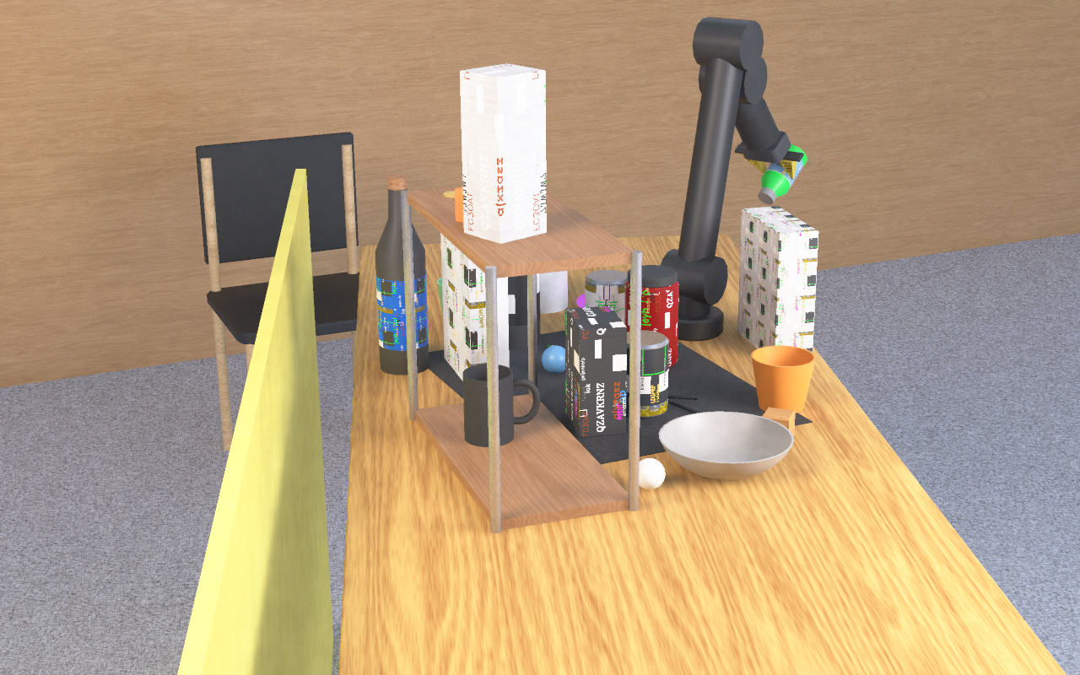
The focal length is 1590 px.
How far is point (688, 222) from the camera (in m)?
2.540
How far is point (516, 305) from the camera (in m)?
2.501
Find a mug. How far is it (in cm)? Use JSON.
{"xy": [479, 404], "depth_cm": 209.9}
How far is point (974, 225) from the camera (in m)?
6.187
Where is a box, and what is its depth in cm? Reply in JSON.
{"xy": [504, 152], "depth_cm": 186.0}
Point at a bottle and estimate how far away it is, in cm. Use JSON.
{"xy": [396, 289], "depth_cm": 237.5}
